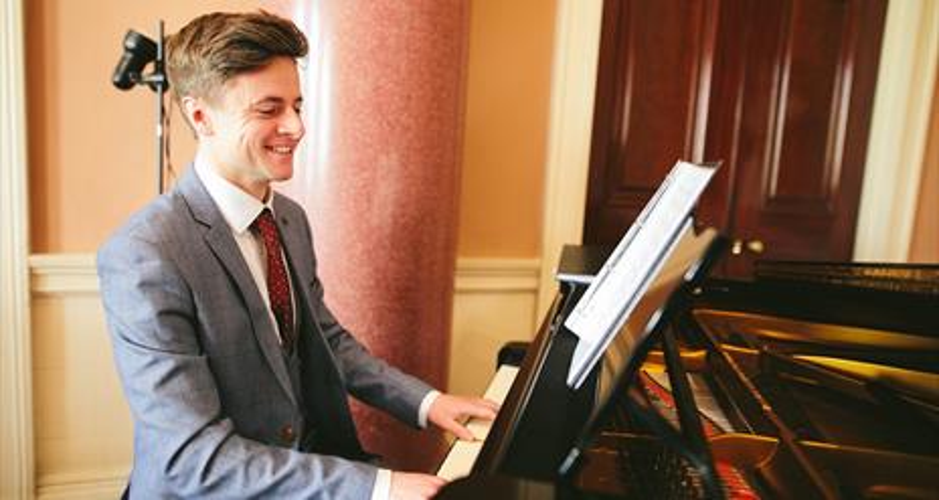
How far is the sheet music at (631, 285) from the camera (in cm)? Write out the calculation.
Opposite edges: (718, 163), (566, 384)
Real size ≈ 37.0 cm
Apparent size = √((718 − 566)² + (384 − 163)²) = 268 px
Focal length ≈ 670 px
Distance = focal length × real size ÷ apparent size = 670 × 37.0 ÷ 268 = 92.5 cm
